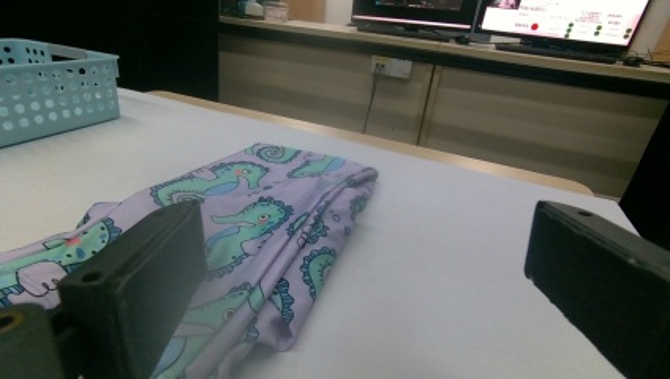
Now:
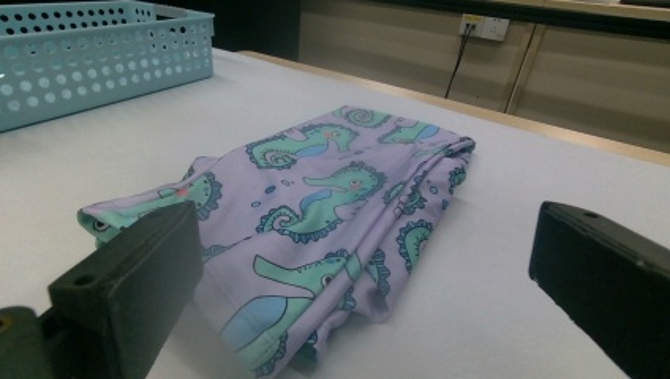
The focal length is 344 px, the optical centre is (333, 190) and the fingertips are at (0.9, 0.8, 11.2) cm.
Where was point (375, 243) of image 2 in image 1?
[278, 274]
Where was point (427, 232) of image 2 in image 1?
[331, 258]
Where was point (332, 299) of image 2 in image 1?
[234, 332]
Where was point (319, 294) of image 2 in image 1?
[221, 329]
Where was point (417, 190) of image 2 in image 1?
[321, 219]
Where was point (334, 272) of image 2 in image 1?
[236, 306]
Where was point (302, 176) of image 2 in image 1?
[210, 214]
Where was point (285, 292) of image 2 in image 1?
[184, 332]
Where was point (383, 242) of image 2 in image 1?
[286, 271]
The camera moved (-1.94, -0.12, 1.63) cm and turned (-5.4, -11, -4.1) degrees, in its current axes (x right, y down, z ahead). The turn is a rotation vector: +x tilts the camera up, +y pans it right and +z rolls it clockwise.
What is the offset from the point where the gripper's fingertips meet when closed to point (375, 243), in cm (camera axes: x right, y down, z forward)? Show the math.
Same point in image 1: (278, 274)
Lens distortion: small
Corrected for the turn = (278, 274) rotated by (5.4, 11, 4.1) degrees = (340, 238)
Parallax in x = 340 - 375 = -35 px
Pixels from centre = 340 - 333 = 7 px
Depth = (focal length * move right - pixels from centre * move ahead) / parallax = (344 * (-1.94) - 7 * 1.63) / (-35) = (-667.36 - 11.41) / (-35) = -678.77 / (-35) = 19.4 cm
Right of the camera = (x - centre x) * depth / focal length = (375 - 333) * 19.4 / 344 = 2.4 cm
Down from the camera = (y - centre y) * depth / focal length = (243 - 190) * 19.4 / 344 = 3.0 cm
Offset = (right, down, depth) - fingertips = (2.4, 3.0, 19.4) - (0.9, 0.8, 11.2) = (1.5, 2.2, 8.2) cm
Would the fingertips close on that exact spot? no
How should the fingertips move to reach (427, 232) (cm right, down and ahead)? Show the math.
Same point in image 1: (331, 258)
Lens distortion: small
Corrected for the turn = (331, 258) rotated by (5.4, 11, 4.1) degrees = (394, 228)
Parallax in x = 394 - 427 = -33 px
Pixels from centre = 394 - 333 = 61 px
Depth = (focal length * move right - pixels from centre * move ahead) / parallax = (344 * (-1.94) - 61 * 1.63) / (-33) = (-667.36 - 99.43) / (-33) = -766.79 / (-33) = 23.2 cm
Right of the camera = (x - centre x) * depth / focal length = (427 - 333) * 23.2 / 344 = 6.3 cm
Down from the camera = (y - centre y) * depth / focal length = (232 - 190) * 23.2 / 344 = 2.8 cm
Offset = (right, down, depth) - fingertips = (6.3, 2.8, 23.2) - (0.9, 0.8, 11.2) = (5.4, 2.0, 12.0) cm
Would the fingertips close on that exact spot? no
